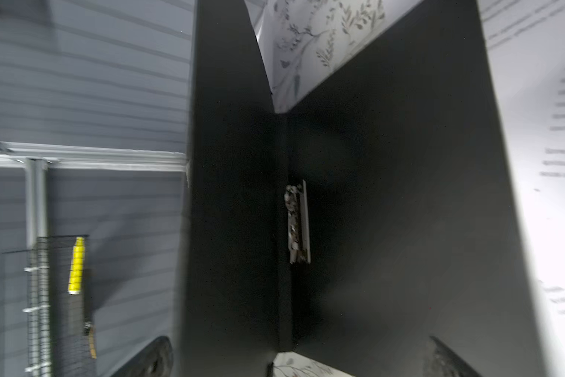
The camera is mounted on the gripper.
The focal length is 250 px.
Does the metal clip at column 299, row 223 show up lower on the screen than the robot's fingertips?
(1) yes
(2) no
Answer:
2
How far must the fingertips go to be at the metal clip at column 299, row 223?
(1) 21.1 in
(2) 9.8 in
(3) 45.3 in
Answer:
2
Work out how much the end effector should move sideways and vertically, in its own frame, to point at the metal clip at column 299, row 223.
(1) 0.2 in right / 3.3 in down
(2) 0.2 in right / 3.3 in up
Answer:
1
